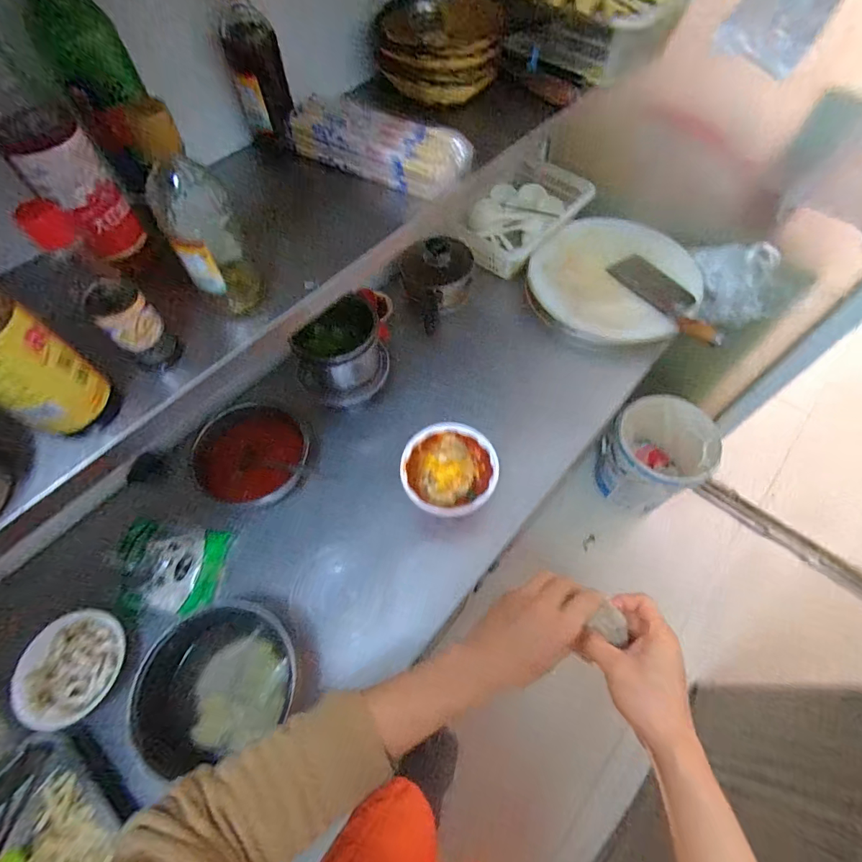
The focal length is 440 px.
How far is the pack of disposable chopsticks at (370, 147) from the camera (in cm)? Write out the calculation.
Opposite edges: (290, 115), (470, 170)
True size ≈ 25.5 cm
Apparent size = √((470 − 290)² + (170 − 115)²) = 188 px
Distance = focal length × true size / apparent size = 440 × 25.5 / 188 = 59.7 cm
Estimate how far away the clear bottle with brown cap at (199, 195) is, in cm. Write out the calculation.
Opposite edges: (138, 100), (245, 315)
True size ≈ 23.8 cm
Apparent size = √((245 − 138)² + (315 − 100)²) = 240 px
Distance = focal length × true size / apparent size = 440 × 23.8 / 240 = 43.6 cm
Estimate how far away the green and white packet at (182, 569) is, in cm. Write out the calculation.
Opposite edges: (117, 554), (228, 554)
True size ≈ 18.2 cm
Apparent size = 228 − 117 = 111 px
Distance = focal length × true size / apparent size = 440 × 18.2 / 111 = 72.1 cm
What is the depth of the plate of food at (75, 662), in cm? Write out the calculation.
Opposite edges: (16, 719), (117, 619)
True size ≈ 21.0 cm
Apparent size = √((117 − 16)² + (719 − 619)²) = 142 px
Distance = focal length × true size / apparent size = 440 × 21.0 / 142 = 65.1 cm
